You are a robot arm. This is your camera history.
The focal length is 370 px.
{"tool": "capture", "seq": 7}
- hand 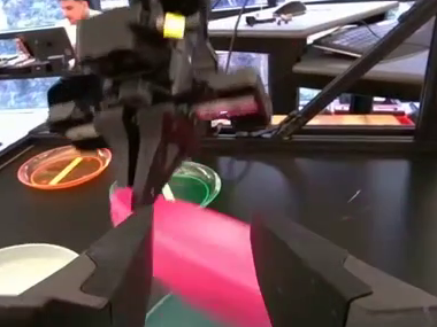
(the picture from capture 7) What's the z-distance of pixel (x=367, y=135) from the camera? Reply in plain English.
Its depth is about 67.0 cm.

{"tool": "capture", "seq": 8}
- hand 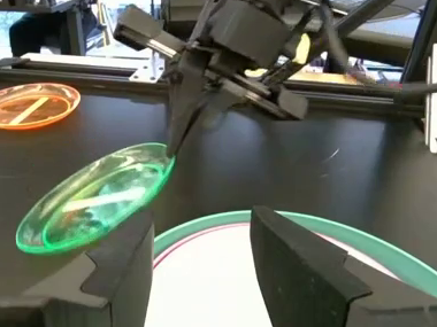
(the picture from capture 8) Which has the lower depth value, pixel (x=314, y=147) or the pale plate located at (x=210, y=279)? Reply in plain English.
Should be the pale plate located at (x=210, y=279).

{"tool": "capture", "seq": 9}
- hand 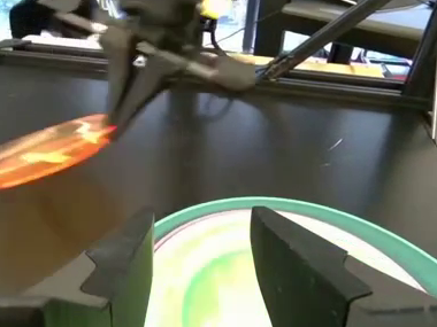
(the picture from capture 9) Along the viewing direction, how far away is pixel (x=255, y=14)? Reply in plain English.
About 95.8 cm from the camera.

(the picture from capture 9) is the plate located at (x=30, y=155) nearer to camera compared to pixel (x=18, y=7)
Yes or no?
yes

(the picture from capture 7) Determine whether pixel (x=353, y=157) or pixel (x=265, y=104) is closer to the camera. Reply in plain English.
Pixel (x=265, y=104).

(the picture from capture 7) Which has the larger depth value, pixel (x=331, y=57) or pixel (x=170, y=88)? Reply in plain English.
Pixel (x=331, y=57) is further away.

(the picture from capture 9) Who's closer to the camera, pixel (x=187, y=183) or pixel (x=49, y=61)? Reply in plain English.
I'd say pixel (x=187, y=183).

